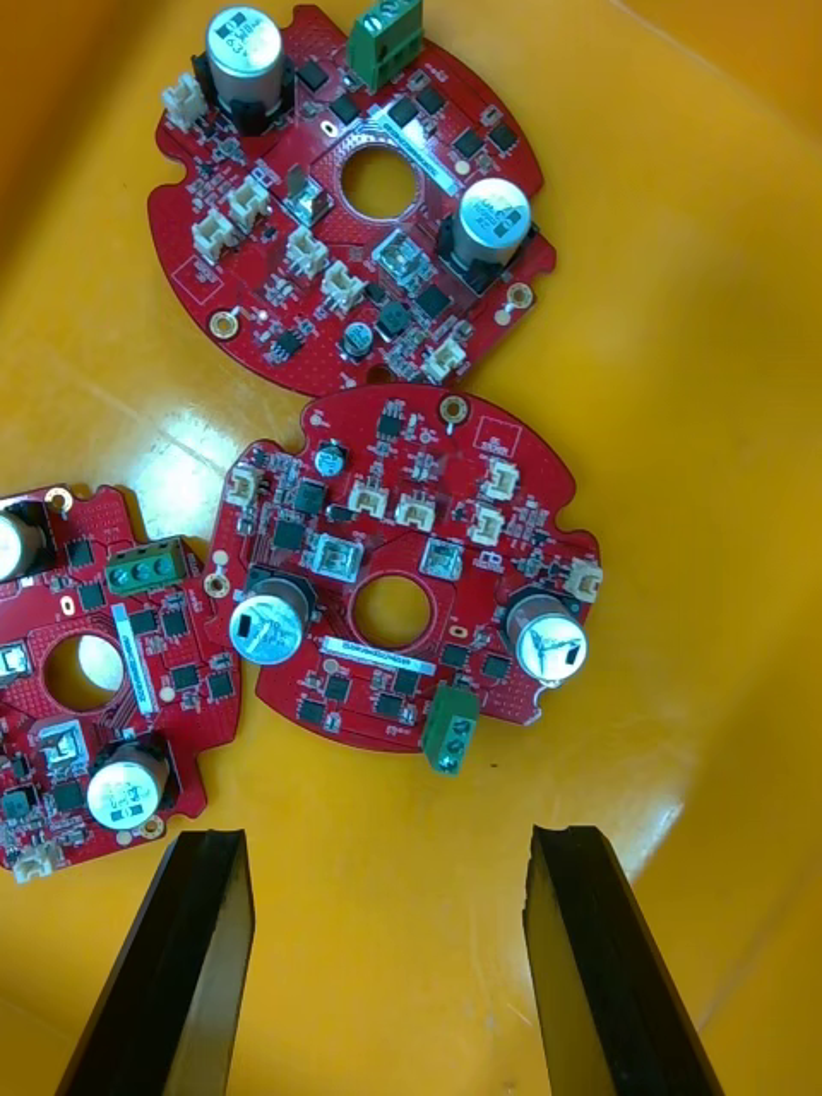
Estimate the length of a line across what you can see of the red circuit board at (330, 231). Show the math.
True size: about 9.0 cm
Endpoints: (206, 332), (498, 96)
Apparent size = sqrt((498 - 206)^2 + (332 - 96)^2) = 375 px
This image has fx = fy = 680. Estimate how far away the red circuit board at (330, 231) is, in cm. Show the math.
Distance from the camera = focal length * true size / apparent size = 680 * 9.0 / 375 = 16.3 cm
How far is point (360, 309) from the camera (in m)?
0.15
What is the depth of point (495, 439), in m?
0.15
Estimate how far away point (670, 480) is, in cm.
16.9
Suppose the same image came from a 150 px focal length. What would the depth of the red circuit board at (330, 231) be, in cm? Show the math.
Distance from the camera = focal length * true size / apparent size = 150 * 9.0 / 375 = 3.6 cm
